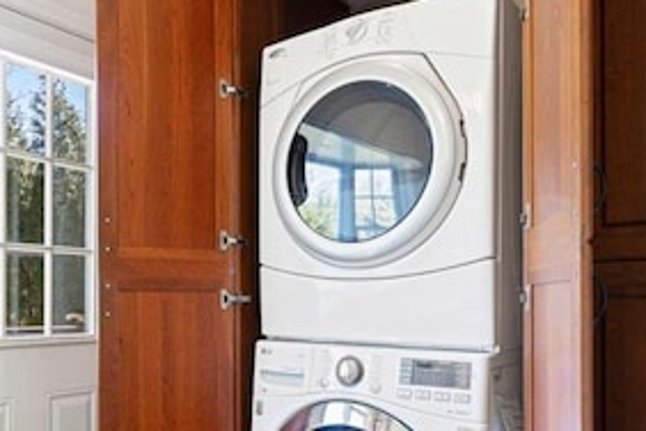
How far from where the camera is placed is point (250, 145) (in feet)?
6.77

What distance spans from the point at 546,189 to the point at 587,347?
34 cm

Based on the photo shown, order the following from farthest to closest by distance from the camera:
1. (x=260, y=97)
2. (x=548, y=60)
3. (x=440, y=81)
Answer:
(x=260, y=97)
(x=440, y=81)
(x=548, y=60)

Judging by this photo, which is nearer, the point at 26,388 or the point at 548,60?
the point at 548,60

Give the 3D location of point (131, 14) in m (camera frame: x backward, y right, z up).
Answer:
(-1.79, -0.52, 0.53)

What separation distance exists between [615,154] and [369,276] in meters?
0.65

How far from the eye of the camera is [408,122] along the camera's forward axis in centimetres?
182

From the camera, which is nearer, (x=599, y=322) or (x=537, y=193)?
(x=537, y=193)

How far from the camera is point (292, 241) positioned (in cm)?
191

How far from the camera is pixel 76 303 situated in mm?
2282

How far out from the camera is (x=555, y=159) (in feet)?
4.52

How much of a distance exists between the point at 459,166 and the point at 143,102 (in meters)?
0.82

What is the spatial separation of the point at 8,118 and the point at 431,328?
146cm

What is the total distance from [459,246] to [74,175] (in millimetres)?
1373

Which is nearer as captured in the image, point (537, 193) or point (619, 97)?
point (537, 193)

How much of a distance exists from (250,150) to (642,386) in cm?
118

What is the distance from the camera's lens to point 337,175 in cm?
189

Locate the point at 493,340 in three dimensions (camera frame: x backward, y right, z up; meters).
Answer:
(-1.68, 0.38, -0.30)

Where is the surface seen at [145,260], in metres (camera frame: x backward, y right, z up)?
(-1.76, -0.48, -0.12)

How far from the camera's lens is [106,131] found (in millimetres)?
1692

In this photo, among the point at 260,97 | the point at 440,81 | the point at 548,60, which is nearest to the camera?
the point at 548,60

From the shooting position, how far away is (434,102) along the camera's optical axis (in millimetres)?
1741

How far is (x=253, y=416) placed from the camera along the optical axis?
6.19 feet
